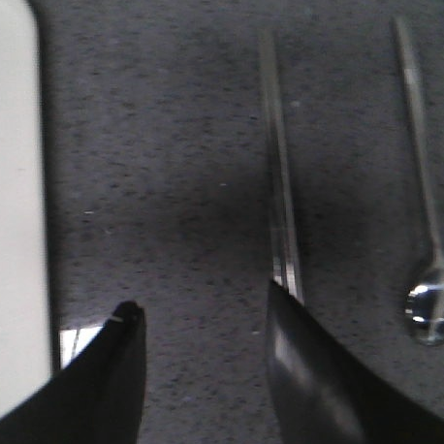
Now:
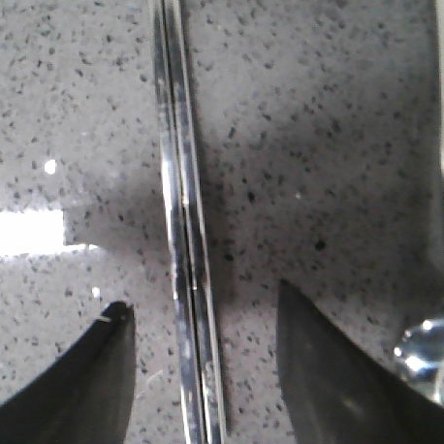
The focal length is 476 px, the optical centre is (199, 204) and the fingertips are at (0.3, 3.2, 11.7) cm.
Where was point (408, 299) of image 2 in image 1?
[411, 273]
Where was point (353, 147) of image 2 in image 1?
[372, 188]
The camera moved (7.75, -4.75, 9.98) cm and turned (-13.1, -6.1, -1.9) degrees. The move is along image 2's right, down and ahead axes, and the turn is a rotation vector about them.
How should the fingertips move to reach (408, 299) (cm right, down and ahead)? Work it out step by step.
In image 1: (411, 273)
Lens distortion: small
With the camera's turn undone = (411, 273) rotated by (13.1, 6.1, 1.9) degrees = (472, 172)
Disparity in y = 172 − 299 = -127 px
Pixels from centre = 172 − 204 = -32 px
Depth = (focal length × move down − pixels from centre × move ahead) / disparity = (476 × (-4.75) − (-32) × 9.98) / (-127) = (-2261 − (-319.36)) / (-127) = -1941.64 / (-127) = 15.3 cm
Right of the camera = (x − centre x) × depth / focal length = (408 − 199) × 15.3 / 476 = 6.7 cm
Down from the camera = (y − centre y) × depth / focal length = (299 − 204) × 15.3 / 476 = 3.1 cm
Offset = (right, down, depth) − fingertips = (6.7, 3.1, 15.3) − (0.3, 3.2, 11.7) = (6.4, -0.1, 3.6) cm
Between the fingers? no
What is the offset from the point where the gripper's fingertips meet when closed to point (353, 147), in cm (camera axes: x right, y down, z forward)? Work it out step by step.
In image 1: (372, 188)
Lens distortion: small
With the camera's turn undone = (372, 188) rotated by (13.1, 6.1, 1.9) degrees = (442, 80)
Disparity in x = 442 − 353 = 89 px
Pixels from centre = 442 − 199 = 243 px
Depth = (focal length × move right − pixels from centre × move ahead) / disparity = (476 × 7.75 − 243 × 9.98) / 89 = (3689 − 2425.14) / 89 = 1263.86 / 89 = 14.2 cm
Right of the camera = (x − centre x) × depth / focal length = (353 − 199) × 14.2 / 476 = 4.6 cm
Down from the camera = (y − centre y) × depth / focal length = (147 − 204) × 14.2 / 476 = -1.7 cm
Offset = (right, down, depth) − fingertips = (4.6, -1.7, 14.2) − (0.3, 3.2, 11.7) = (4.3, -4.9, 2.5) cm
Between the fingers? no
